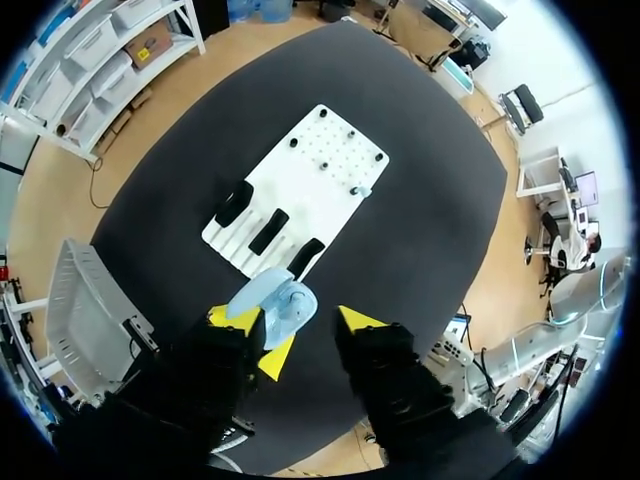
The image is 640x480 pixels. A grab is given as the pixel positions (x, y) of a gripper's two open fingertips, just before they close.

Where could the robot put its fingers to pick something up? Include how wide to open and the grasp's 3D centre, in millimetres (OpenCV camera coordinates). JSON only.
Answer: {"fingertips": [[350, 176], [367, 209]], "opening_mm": 57, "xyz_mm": [78, -62, 313]}

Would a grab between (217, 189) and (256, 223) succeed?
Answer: Yes

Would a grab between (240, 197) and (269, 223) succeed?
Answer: No

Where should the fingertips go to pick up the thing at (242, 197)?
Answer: [[223, 194], [249, 218]]

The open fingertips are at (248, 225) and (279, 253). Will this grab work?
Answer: Yes

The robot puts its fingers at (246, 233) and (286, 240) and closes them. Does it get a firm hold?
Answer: Yes

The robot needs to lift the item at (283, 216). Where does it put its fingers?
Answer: [[257, 223], [280, 242]]

